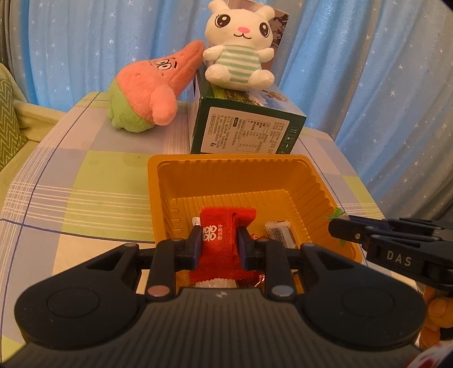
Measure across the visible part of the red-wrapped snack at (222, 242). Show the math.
Actual size: about 5.2 cm
Opposite edges: (222, 278), (223, 207)
Apparent size = sqrt((223 - 222)^2 + (278 - 207)^2) = 71 px
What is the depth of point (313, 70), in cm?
61.5
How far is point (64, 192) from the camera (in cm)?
26.7
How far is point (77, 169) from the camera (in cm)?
30.5
